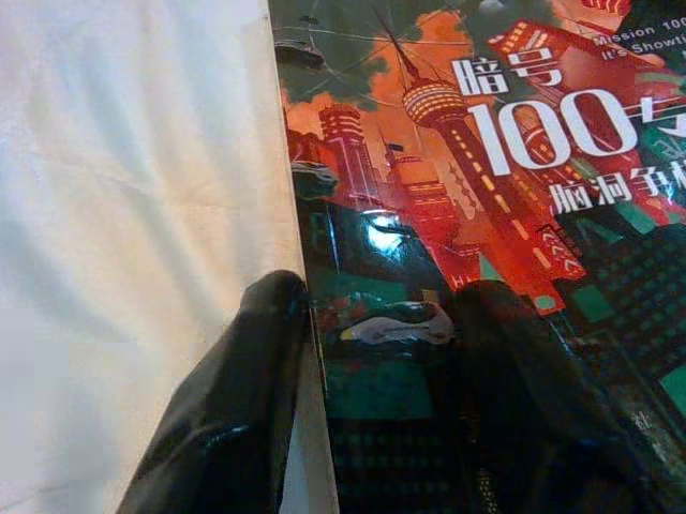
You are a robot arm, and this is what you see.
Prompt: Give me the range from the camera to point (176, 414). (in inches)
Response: 2.5

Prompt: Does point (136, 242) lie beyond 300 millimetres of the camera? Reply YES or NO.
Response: NO

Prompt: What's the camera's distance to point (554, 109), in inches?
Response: 5.0

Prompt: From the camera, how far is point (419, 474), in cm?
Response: 8.5

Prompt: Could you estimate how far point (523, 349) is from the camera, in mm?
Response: 68

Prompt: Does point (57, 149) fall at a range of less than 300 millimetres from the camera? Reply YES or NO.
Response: YES

